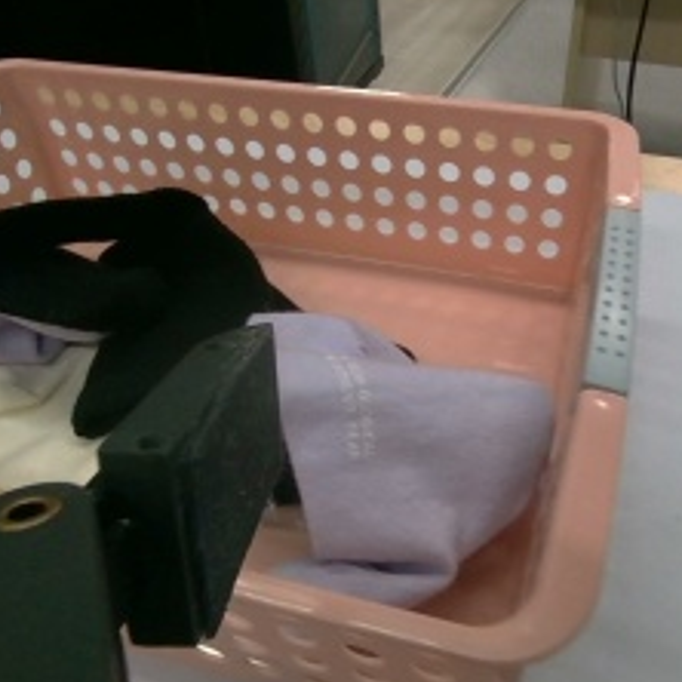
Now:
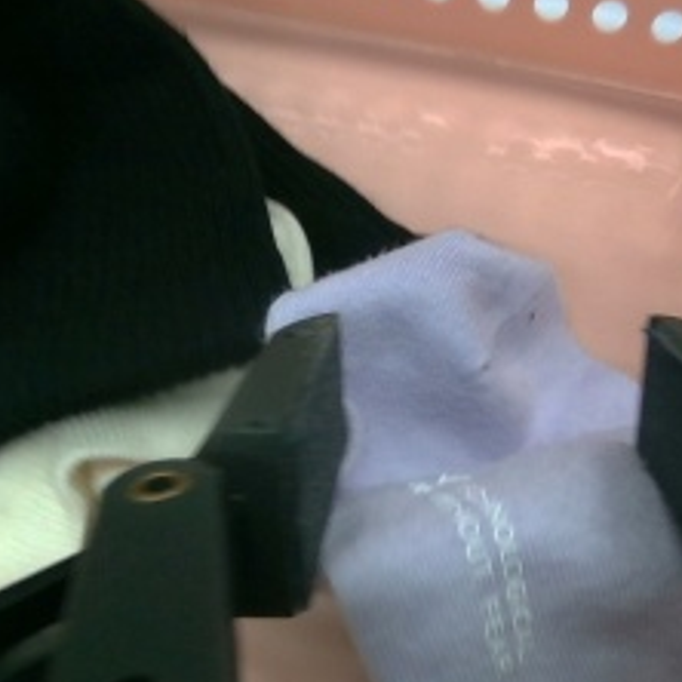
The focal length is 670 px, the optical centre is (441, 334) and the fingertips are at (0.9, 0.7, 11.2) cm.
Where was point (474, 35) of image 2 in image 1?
[408, 254]
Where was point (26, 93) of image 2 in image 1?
[162, 270]
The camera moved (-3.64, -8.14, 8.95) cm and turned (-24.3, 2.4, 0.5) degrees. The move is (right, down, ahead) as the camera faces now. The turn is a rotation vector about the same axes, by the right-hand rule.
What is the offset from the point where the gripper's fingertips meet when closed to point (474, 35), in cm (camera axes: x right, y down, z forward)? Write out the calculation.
Same point in image 1: (408, 254)
Lens distortion: small
Without the rotation = (408, 254) rotated by (24.3, -2.4, -0.5) degrees = (370, -71)
Parallax in y = -71 - 35 = -106 px
Pixels from centre = -71 - 334 = -405 px
Depth = (focal length * move down - pixels from centre * move ahead) / parallax = (670 * (-8.14) - (-405) * 8.95) / (-106) = (-5453.8 - (-3624.75)) / (-106) = -1829.05 / (-106) = 17.3 cm
Right of the camera = (x - centre x) * depth / focal length = (474 - 441) * 17.3 / 670 = 0.9 cm
Down from the camera = (y - centre y) * depth / focal length = (35 - 334) * 17.3 / 670 = -7.7 cm
From the fingertips = (right, down, depth) - fingertips = (0.9, -7.7, 17.3) - (0.9, 0.7, 11.2) = (0.0, -8.4, 6.1) cm
Would the fingertips close on that exact spot? no
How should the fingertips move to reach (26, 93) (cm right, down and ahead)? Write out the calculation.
Same point in image 1: (162, 270)
Lens distortion: small
Without the rotation = (162, 270) rotated by (24.3, -2.4, -0.5) degrees = (82, -51)
Parallax in y = -51 - 93 = -144 px
Pixels from centre = -51 - 334 = -385 px
Depth = (focal length * move down - pixels from centre * move ahead) / parallax = (670 * (-8.14) - (-385) * 8.95) / (-144) = (-5453.8 - (-3445.75)) / (-144) = -2008.05 / (-144) = 13.9 cm
Right of the camera = (x - centre x) * depth / focal length = (26 - 441) * 13.9 / 670 = -8.6 cm
Down from the camera = (y - centre y) * depth / focal length = (93 - 334) * 13.9 / 670 = -5.0 cm
From the fingertips = (right, down, depth) - fingertips = (-8.6, -5.0, 13.9) - (0.9, 0.7, 11.2) = (-9.5, -5.7, 2.7) cm
Would the fingertips close on that exact spot? no
